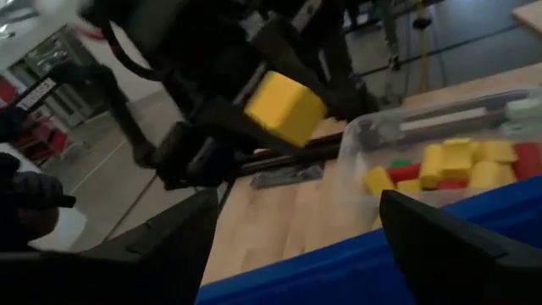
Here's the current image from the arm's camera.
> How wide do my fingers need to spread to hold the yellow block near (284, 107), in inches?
approx. 1.3 inches
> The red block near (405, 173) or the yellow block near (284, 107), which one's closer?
the yellow block
